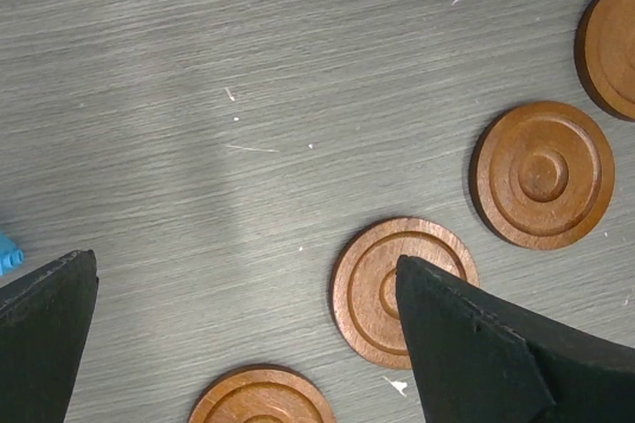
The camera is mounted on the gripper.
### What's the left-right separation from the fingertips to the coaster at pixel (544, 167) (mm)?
right by 218

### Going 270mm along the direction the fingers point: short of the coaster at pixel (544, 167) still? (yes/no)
No

